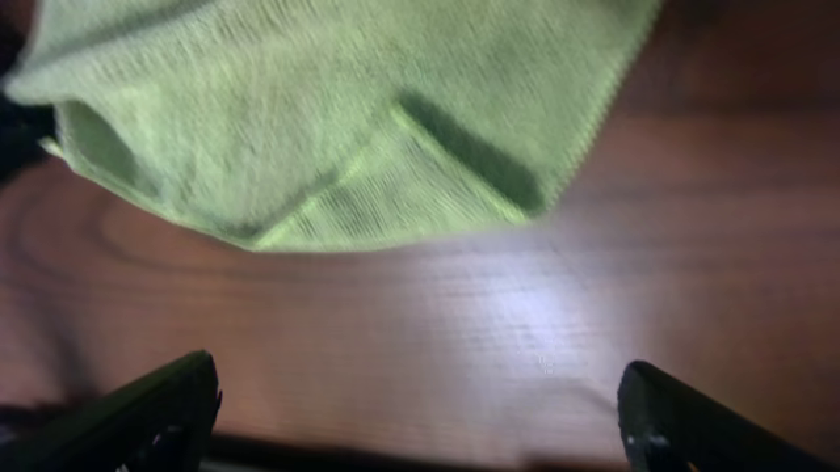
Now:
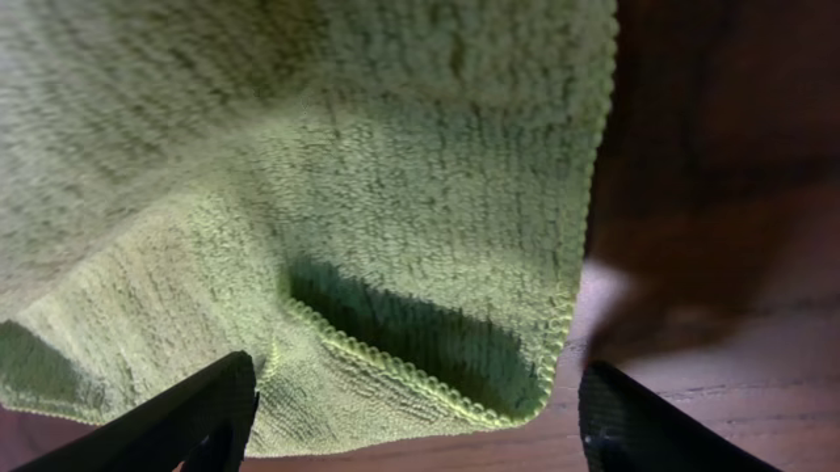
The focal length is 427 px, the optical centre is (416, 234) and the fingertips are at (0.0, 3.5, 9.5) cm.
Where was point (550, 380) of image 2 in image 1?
[554, 200]
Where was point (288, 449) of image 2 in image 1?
[335, 240]
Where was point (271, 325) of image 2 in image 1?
[359, 147]
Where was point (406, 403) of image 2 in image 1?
[460, 195]
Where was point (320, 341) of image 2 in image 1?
[417, 144]
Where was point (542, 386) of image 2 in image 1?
[549, 201]
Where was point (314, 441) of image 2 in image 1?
[360, 236]
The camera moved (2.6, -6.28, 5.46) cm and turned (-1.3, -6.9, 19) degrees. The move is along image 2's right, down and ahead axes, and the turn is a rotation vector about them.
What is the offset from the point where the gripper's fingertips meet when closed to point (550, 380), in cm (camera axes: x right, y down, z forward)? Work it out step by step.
Same point in image 1: (554, 200)
Lens distortion: small
With the camera's turn undone = (554, 200) rotated by (1.3, 6.9, -19) degrees = (591, 135)
Shift in y = 135 - 380 = -245 px
Pixels from centre = 135 - 234 = -99 px
Depth = (focal length × move down - pixels from centre × move ahead) / shift = (427 × (-6.28) - (-99) × 5.46) / (-245) = (-2681.56 - (-540.54)) / (-245) = -2141.02 / (-245) = 8.7 cm
Right of the camera = (x - centre x) × depth / focal length = (550 - 416) × 8.7 / 427 = 2.7 cm
Down from the camera = (y - centre y) × depth / focal length = (380 - 234) × 8.7 / 427 = 3.0 cm
From the fingertips = (right, down, depth) - fingertips = (2.7, 3.0, 8.7) - (0.0, 3.5, 9.5) = (2.7, -0.5, -0.8) cm
Between the fingers? maybe
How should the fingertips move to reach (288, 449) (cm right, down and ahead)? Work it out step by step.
Same point in image 1: (335, 240)
Lens distortion: small
With the camera's turn undone = (335, 240) rotated by (1.3, 6.9, -19) degrees = (391, 248)
Shift in y = 248 - 449 = -201 px
Pixels from centre = 248 - 234 = 14 px
Depth = (focal length × move down - pixels from centre × move ahead) / shift = (427 × (-6.28) - 14 × 5.46) / (-201) = (-2681.56 - 76.44) / (-201) = -2758 / (-201) = 13.7 cm
Right of the camera = (x - centre x) × depth / focal length = (288 - 416) × 13.7 / 427 = -4.1 cm
Down from the camera = (y - centre y) × depth / focal length = (449 - 234) × 13.7 / 427 = 6.9 cm
From the fingertips = (right, down, depth) - fingertips = (-4.1, 6.9, 13.7) - (0.0, 3.5, 9.5) = (-4.1, 3.4, 4.2) cm
Between the fingers? no
